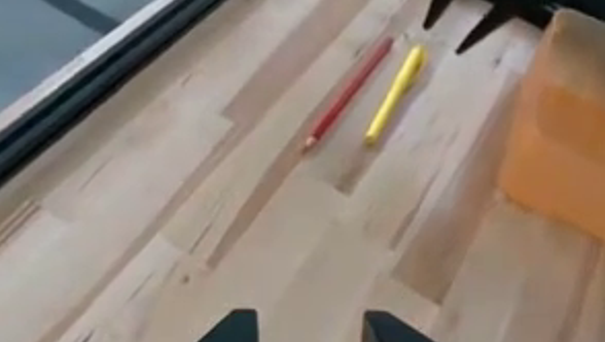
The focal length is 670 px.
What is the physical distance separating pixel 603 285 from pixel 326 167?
0.218 m

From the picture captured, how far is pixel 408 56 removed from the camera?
603 millimetres

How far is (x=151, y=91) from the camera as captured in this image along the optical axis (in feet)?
1.633

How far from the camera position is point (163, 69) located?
516mm

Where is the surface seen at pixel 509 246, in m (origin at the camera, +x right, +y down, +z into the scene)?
(0.149, 0.055, 0.491)

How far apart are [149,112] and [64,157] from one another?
74 millimetres

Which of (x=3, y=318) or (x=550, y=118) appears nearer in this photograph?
(x=3, y=318)

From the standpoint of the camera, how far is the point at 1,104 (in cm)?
156.8

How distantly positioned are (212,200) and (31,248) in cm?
12.0

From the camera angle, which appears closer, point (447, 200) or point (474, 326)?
point (474, 326)

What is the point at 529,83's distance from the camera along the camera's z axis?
22.35 inches

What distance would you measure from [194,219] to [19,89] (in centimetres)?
135.7

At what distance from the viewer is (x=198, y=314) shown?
0.388 meters

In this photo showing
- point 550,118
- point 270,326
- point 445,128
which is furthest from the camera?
point 550,118

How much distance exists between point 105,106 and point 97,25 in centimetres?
147.0

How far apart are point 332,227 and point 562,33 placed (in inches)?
11.73

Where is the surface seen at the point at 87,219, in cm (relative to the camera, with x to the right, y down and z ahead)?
(-13.5, 3.0, 41.0)

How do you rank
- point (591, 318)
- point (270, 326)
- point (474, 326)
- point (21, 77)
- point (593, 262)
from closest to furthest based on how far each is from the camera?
point (270, 326)
point (474, 326)
point (591, 318)
point (593, 262)
point (21, 77)

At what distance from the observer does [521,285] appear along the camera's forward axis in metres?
0.470

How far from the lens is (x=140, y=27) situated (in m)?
0.521

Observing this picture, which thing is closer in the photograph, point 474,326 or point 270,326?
point 270,326

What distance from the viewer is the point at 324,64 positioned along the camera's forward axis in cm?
57.2

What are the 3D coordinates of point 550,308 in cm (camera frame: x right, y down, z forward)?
(17.0, 9.5, 46.3)
